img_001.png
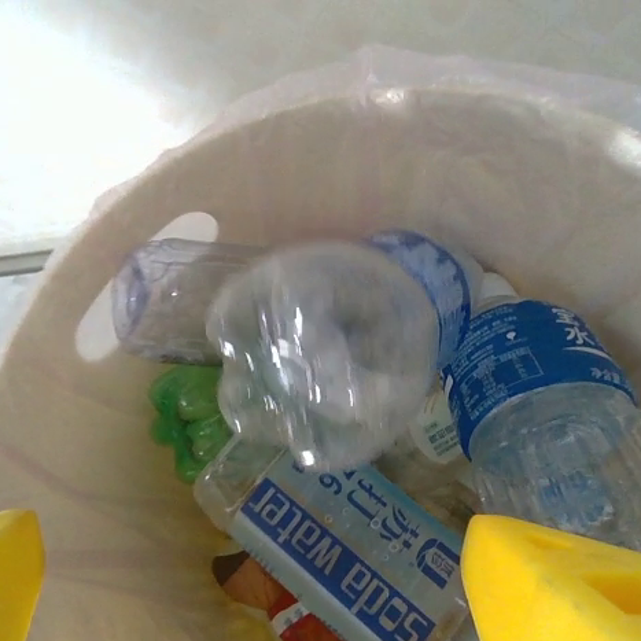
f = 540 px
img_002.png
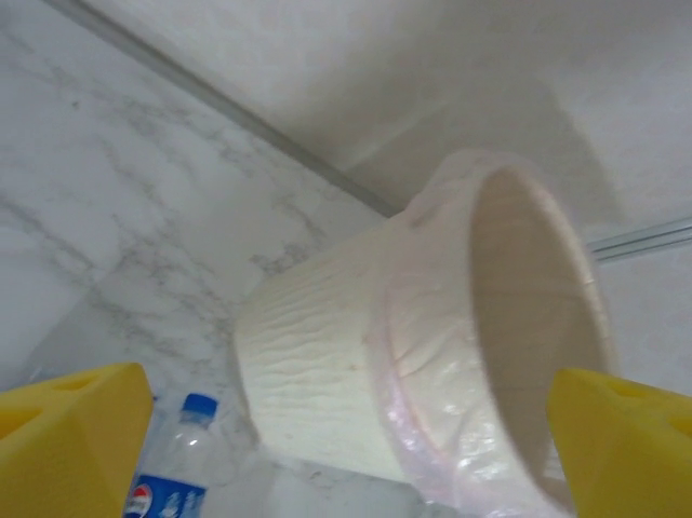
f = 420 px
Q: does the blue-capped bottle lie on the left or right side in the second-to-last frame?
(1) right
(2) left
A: 1
